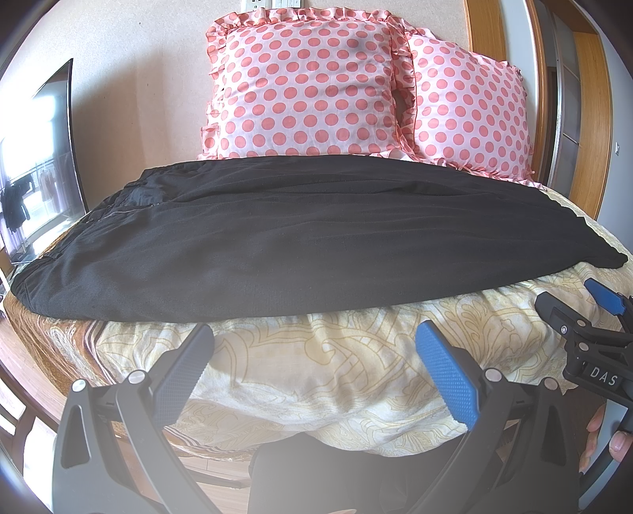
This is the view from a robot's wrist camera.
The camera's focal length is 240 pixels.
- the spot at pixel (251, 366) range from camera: 10.2 centimeters
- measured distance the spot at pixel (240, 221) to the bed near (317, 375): 15.5 centimeters
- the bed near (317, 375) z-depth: 10.0 centimeters
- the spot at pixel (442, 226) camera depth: 20.2 centimeters
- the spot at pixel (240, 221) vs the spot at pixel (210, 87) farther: the spot at pixel (210, 87)
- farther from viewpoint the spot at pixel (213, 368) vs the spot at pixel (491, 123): the spot at pixel (491, 123)
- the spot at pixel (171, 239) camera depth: 18.6 centimeters
